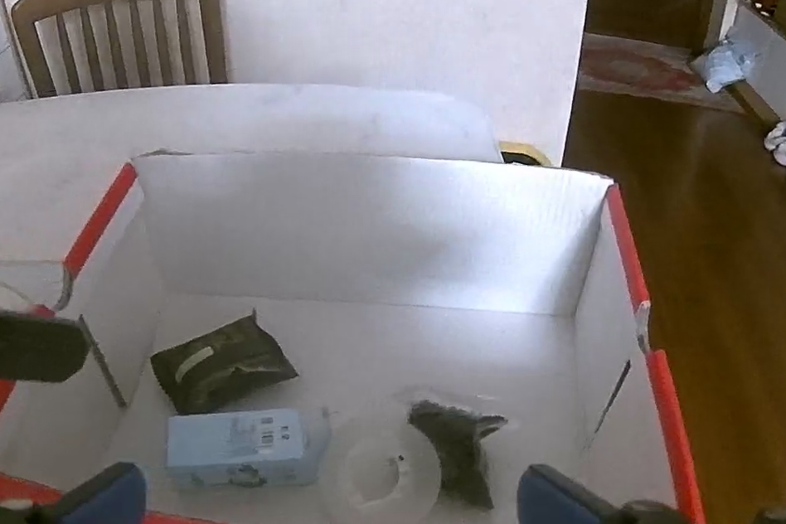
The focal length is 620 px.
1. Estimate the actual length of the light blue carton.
Looks like 82 mm.
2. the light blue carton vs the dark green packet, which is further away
I'd go with the dark green packet.
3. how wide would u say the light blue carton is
Around 39 mm across.
